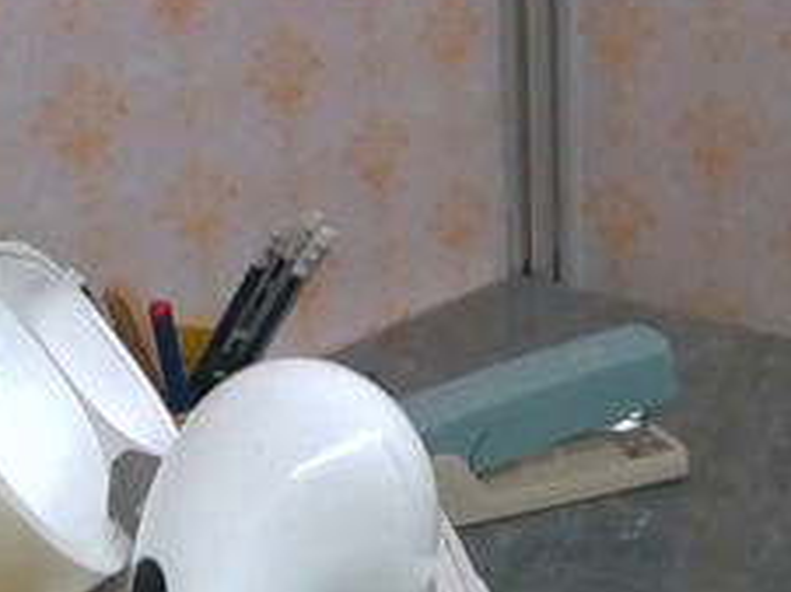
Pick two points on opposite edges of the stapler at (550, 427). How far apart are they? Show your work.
Physical size ≈ 6.6 cm
Edges: (532, 356), (569, 502)
Apparent size = √((569 - 532)² + (502 - 356)²) = 151 px
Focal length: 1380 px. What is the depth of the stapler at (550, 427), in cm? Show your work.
Distance from the camera = focal length × physical size / apparent size = 1380 × 6.6 / 151 = 60.3 cm
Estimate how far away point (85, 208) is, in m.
0.72
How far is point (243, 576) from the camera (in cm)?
6.4
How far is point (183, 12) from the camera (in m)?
0.74
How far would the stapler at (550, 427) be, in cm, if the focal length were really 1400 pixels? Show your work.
Distance from the camera = focal length × physical size / apparent size = 1400 × 6.6 / 151 = 61.2 cm
